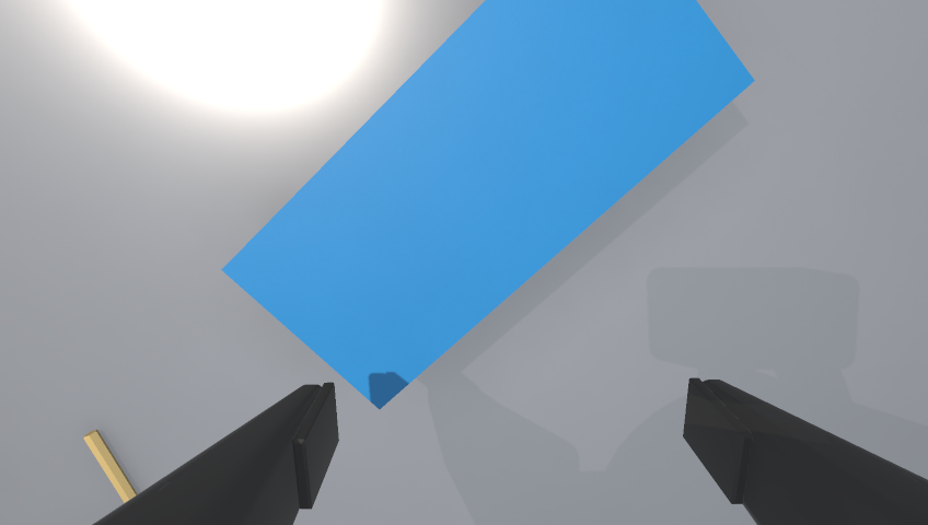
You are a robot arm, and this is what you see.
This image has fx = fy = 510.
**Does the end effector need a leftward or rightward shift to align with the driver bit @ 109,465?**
left

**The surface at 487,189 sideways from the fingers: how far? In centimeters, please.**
left 0.5 centimeters

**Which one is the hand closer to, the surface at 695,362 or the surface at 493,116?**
the surface at 493,116

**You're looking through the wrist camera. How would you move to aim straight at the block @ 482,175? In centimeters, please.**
left 0.6 centimeters and up 4.9 centimeters

